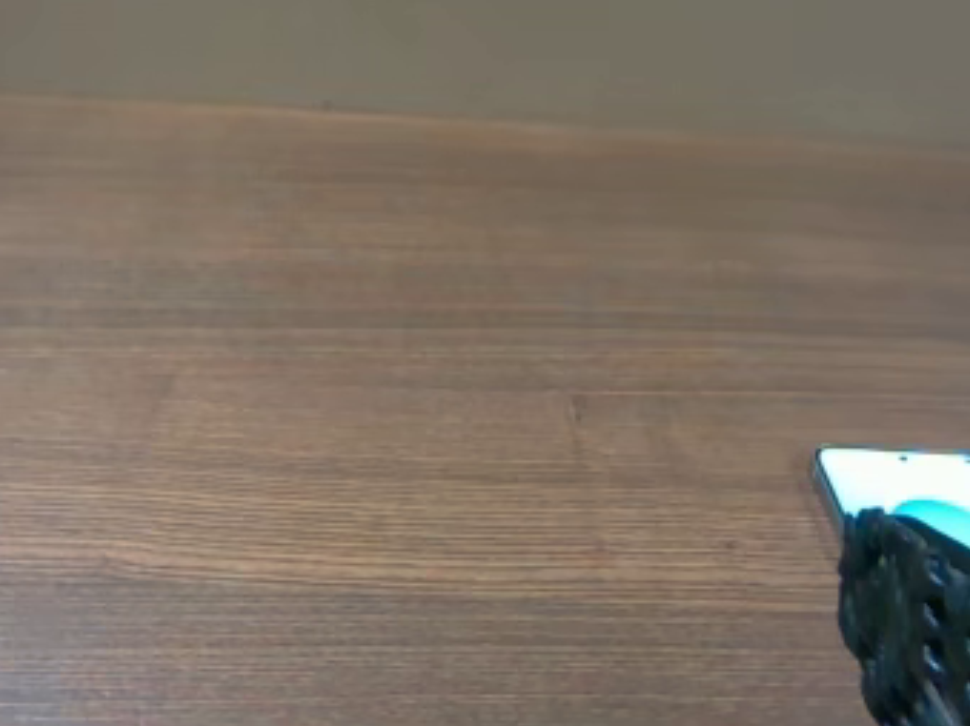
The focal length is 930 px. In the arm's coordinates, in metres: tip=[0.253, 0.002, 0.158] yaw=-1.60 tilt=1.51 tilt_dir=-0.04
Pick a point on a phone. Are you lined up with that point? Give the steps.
Phone: pixel (945, 487)
Where the gripper would land if lowered straight down: below the picture
Error right in the picture: about 0.205 m
Error up in the picture: about 0.185 m
Picture right, in the arm's axes = (cos(yaw), sin(yaw)) = (cos(-1.60), sin(-1.60)) = (-0.029, -1.000)
Picture up, in the arm's axes = (-sin(yaw), cos(yaw)) = (1.000, -0.029)
Move = error right * picture right + error up * picture up = 0.205 * (-0.029, -1.000) + 0.185 * (1.000, -0.029) = (0.179, -0.210) m
New position = tip + move = (0.253, 0.002) + (0.179, -0.210) = (0.432, -0.208) m
Length of the move = sqrt(0.179^2 + (-0.210)^2) = 0.276 m
Lined up (within 0.02 m)? 0.276 >= 0.02, so no
